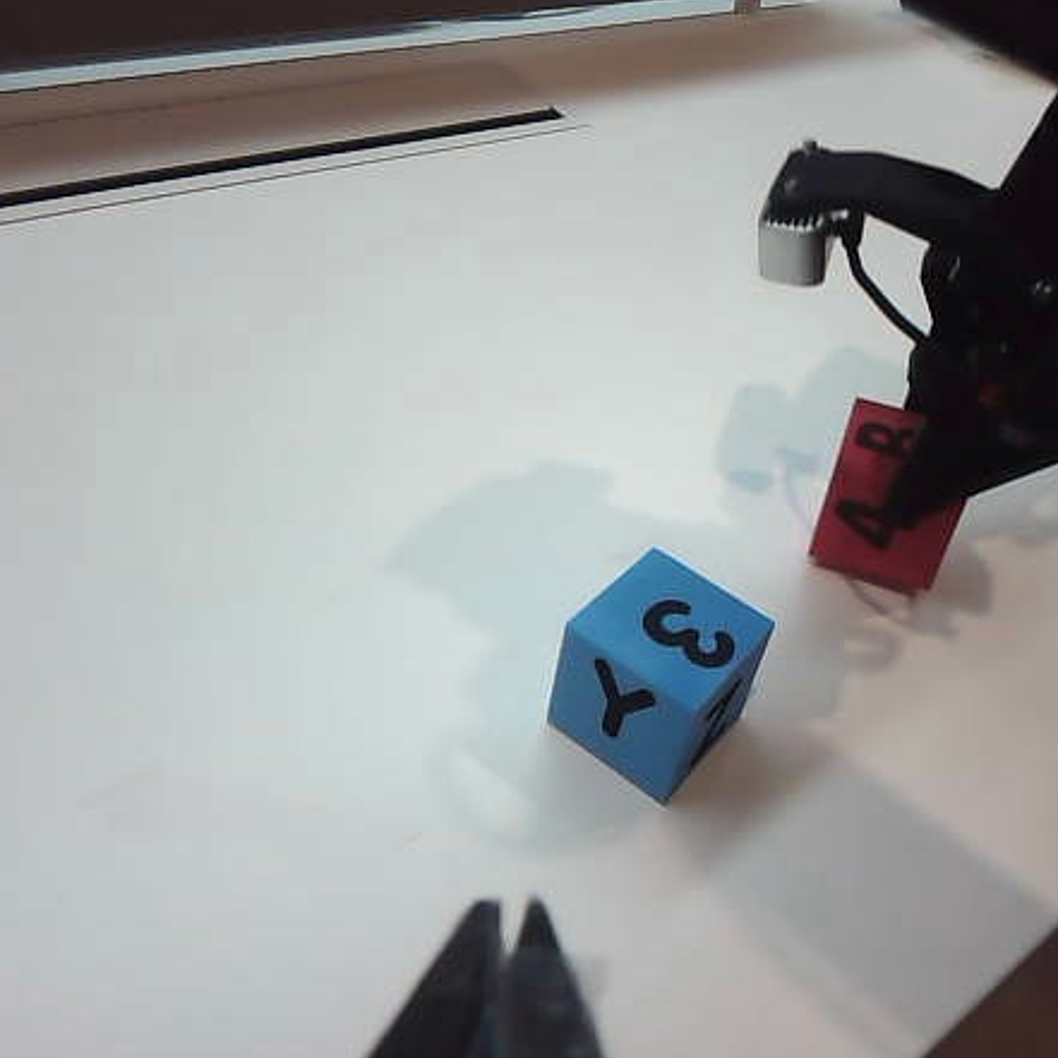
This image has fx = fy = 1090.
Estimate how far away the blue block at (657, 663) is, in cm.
36.5
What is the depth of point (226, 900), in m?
0.310
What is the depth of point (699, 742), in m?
0.350
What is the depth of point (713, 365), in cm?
55.8
